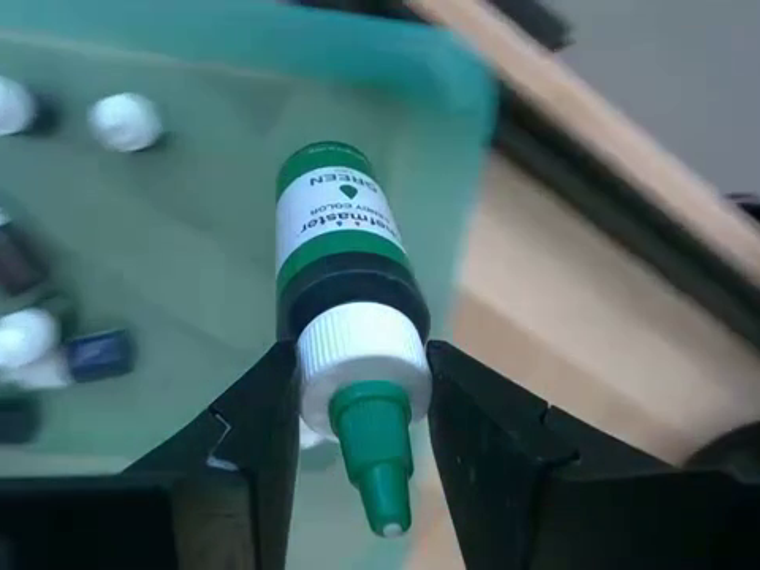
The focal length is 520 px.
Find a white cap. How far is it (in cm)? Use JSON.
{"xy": [124, 119], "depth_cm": 15.8}
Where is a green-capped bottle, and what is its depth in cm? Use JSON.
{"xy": [352, 309], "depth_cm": 10.2}
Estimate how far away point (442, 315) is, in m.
0.23
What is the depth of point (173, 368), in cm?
22.2
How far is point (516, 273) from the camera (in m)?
0.23
